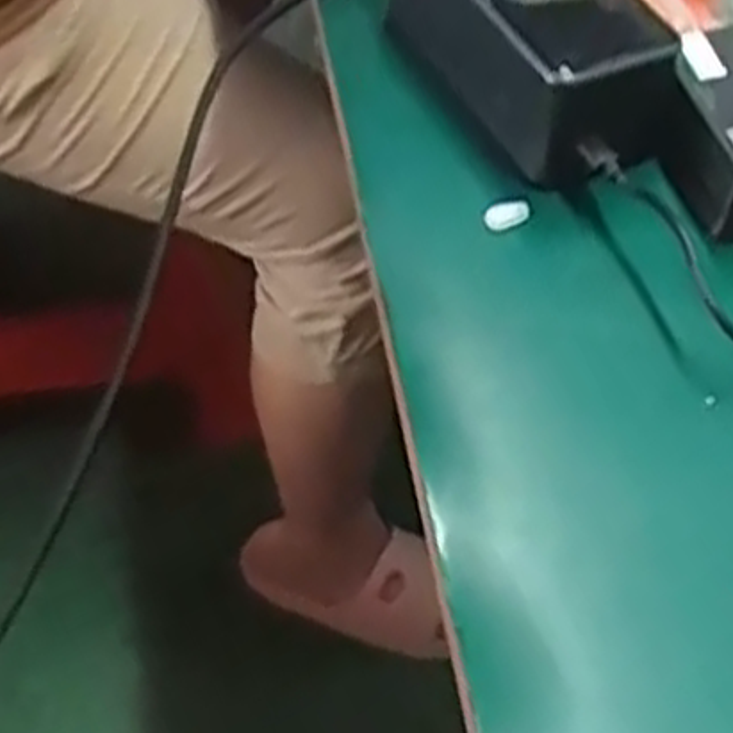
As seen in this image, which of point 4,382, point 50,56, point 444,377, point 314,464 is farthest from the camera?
point 4,382

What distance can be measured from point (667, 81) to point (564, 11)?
0.046 m

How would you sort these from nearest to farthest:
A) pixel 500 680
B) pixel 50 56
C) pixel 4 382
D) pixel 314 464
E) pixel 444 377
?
pixel 500 680, pixel 444 377, pixel 50 56, pixel 314 464, pixel 4 382

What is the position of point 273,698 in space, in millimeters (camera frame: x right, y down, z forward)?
(-82, 295, 1077)

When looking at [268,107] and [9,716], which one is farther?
[9,716]

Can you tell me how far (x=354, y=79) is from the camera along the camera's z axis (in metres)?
0.509

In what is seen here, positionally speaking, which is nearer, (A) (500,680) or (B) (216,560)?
(A) (500,680)

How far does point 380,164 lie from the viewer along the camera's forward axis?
470 mm

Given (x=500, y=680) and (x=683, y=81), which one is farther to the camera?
(x=683, y=81)

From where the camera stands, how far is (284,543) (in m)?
1.098

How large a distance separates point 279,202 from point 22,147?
169 mm

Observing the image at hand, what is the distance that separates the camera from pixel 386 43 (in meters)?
0.511

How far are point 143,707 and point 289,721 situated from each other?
0.130 metres

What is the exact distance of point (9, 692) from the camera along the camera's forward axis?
103.5 cm

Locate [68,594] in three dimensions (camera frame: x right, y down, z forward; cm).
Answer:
(-26.4, 20.2, 106.5)

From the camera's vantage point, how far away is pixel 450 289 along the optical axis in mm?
433

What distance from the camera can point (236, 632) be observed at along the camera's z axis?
1089 millimetres

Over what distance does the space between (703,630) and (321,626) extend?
777mm

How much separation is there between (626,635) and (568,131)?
0.598 feet

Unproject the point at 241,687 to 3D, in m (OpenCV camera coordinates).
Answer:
(-0.110, 0.285, 1.074)

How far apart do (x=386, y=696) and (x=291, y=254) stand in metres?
0.446

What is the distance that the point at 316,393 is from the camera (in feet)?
3.010

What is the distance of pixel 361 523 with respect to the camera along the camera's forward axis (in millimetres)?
1056
